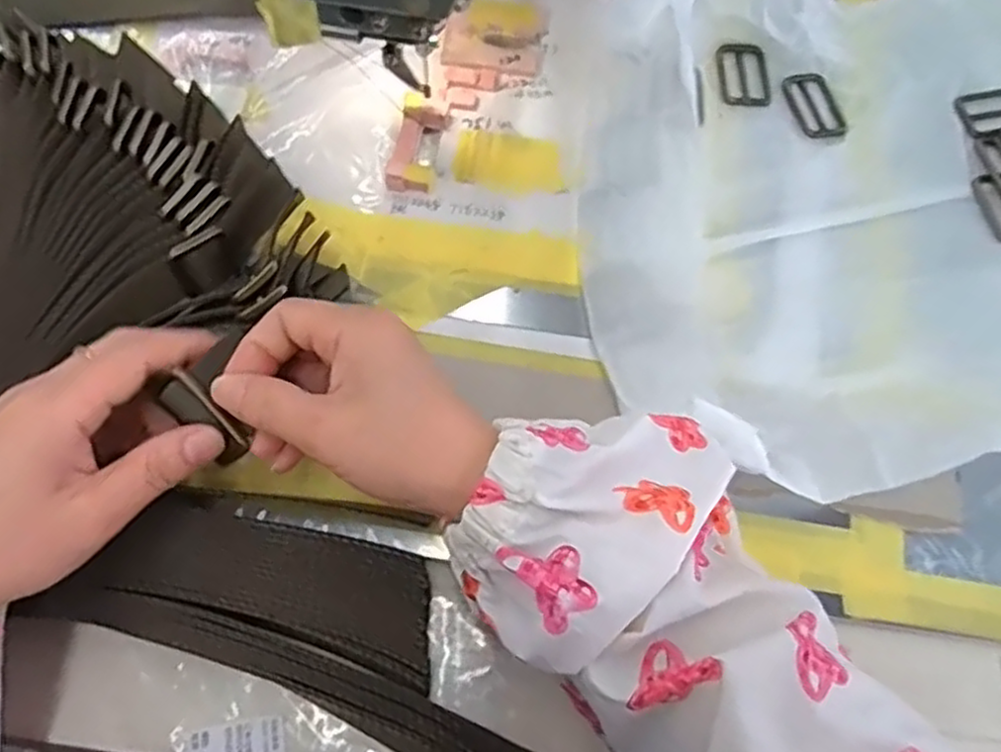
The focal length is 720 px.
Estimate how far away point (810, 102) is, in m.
0.420
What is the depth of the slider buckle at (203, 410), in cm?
28.1
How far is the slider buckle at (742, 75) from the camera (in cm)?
42.9
